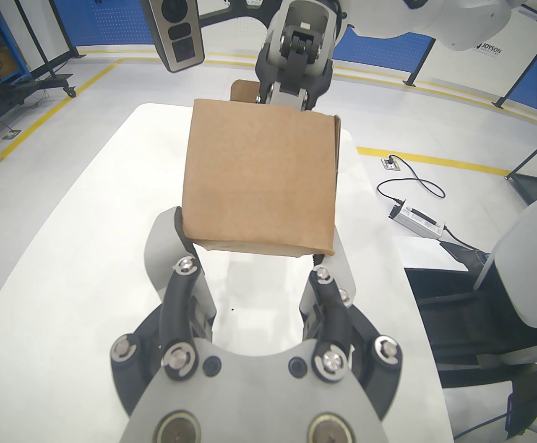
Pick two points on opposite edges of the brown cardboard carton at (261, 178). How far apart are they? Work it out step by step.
Physical span ~ 7.7 cm
Endpoints: (184, 172), (335, 185)
Span in the image = sqrt((335 - 184)**2 + (185 - 172)**2) = 152 px
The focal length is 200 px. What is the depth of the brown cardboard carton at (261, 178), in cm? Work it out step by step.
Depth = focal length * physical span / span in the image = 200 * 7.7 / 152 = 10.1 cm
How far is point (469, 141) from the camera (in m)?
1.757
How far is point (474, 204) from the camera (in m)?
1.289
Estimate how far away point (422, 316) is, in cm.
57.0
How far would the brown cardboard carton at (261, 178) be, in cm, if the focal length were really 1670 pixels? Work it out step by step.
Depth = focal length * physical span / span in the image = 1670 * 7.7 / 152 = 84.6 cm
